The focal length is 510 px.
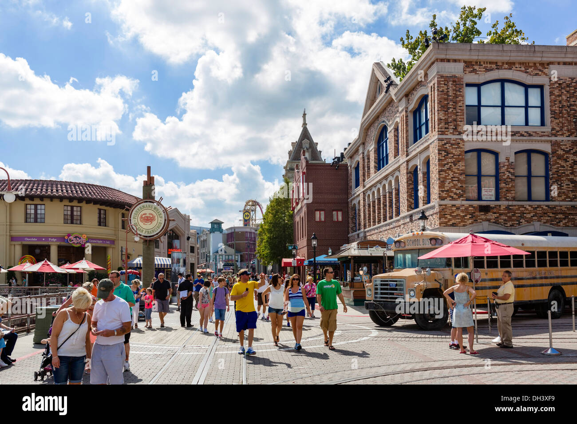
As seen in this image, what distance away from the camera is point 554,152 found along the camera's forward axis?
2436cm

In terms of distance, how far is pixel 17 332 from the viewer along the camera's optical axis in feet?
48.5

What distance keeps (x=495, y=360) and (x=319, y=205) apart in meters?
38.0

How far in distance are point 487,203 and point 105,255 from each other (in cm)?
3562

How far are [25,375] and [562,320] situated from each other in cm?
1656

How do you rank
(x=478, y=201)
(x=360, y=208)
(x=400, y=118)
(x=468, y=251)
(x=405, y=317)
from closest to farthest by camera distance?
(x=468, y=251) → (x=405, y=317) → (x=478, y=201) → (x=400, y=118) → (x=360, y=208)

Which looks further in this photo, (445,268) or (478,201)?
(478,201)

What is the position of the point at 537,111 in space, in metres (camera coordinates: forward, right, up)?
(24.67, 12.11, 4.91)

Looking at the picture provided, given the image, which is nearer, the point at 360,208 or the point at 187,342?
the point at 187,342

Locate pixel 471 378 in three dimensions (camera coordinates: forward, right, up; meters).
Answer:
(8.27, 2.97, -2.71)

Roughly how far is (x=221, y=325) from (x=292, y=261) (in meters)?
23.8

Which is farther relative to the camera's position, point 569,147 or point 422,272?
point 569,147

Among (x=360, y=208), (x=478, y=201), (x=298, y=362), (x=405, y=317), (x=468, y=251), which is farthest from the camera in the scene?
(x=360, y=208)

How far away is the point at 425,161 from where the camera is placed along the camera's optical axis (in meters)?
26.0

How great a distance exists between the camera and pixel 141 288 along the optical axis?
24.6 metres

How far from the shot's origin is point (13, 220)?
137ft

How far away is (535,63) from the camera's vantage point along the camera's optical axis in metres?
24.6

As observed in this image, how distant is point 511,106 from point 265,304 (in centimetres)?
1546

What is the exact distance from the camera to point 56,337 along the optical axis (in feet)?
20.5

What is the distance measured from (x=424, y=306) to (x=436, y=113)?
11.8 meters

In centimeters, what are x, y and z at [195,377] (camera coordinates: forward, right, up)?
(903, -165, -294)

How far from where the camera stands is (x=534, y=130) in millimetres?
24312

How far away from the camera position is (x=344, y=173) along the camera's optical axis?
48.4 metres
